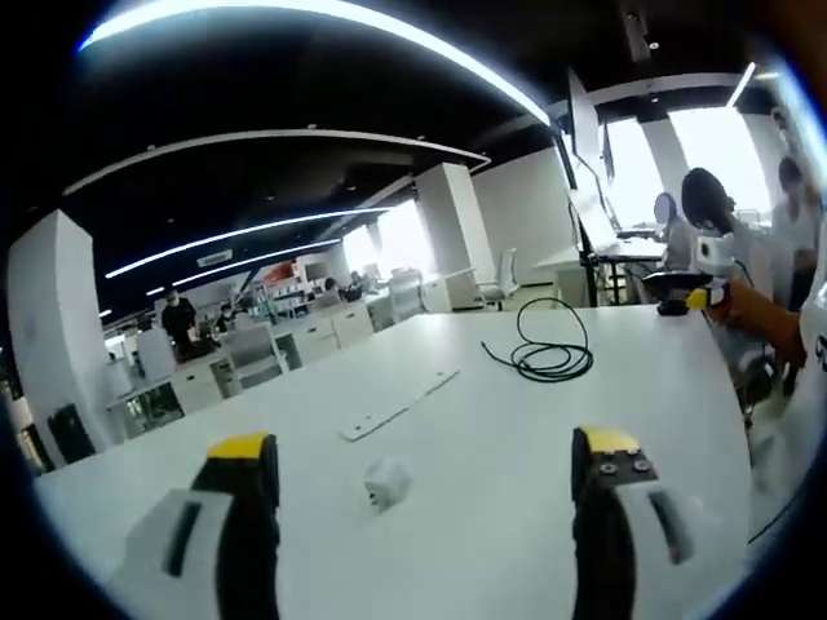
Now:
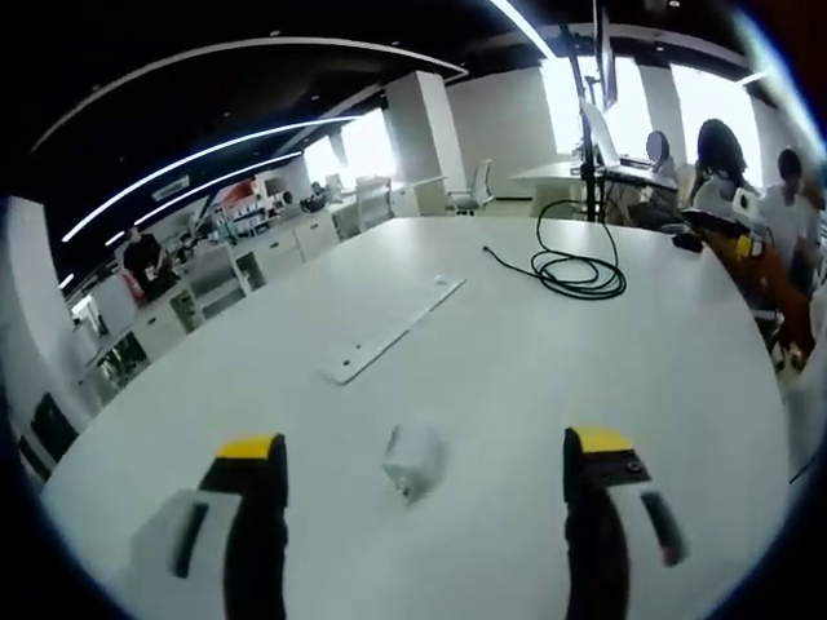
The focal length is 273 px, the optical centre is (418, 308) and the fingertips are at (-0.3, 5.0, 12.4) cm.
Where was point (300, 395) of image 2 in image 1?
[320, 446]
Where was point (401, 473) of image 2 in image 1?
[373, 488]
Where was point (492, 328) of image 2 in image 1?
[469, 407]
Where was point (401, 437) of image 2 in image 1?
[380, 467]
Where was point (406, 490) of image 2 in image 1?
[375, 501]
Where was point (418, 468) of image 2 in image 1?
[385, 486]
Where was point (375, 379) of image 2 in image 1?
[376, 438]
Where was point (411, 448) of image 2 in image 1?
[383, 474]
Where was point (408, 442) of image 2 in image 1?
[383, 469]
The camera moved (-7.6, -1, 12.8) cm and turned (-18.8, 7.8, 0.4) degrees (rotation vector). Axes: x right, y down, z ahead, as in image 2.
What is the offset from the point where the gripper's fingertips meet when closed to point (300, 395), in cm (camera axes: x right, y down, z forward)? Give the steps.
In image 1: (320, 446)
Lens distortion: too large to triangulate
Estimated depth ≈ 31.1 cm
Right of the camera ≈ -15.0 cm
Down from the camera ≈ 11.2 cm
Offset = (right, down, depth) - fingertips = (-15.0, 11.2, 31.1) - (-0.3, 5.0, 12.4) = (-14.7, 6.2, 18.7) cm
Between the fingers? no
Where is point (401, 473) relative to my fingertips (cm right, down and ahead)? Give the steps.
In image 1: (373, 488)
Lens distortion: too large to triangulate
Estimated depth ≈ 17.6 cm
Right of the camera ≈ -1.3 cm
Down from the camera ≈ 12.3 cm
Offset = (right, down, depth) - fingertips = (-1.3, 12.3, 17.6) - (-0.3, 5.0, 12.4) = (-1.0, 7.3, 5.2) cm
Between the fingers? no
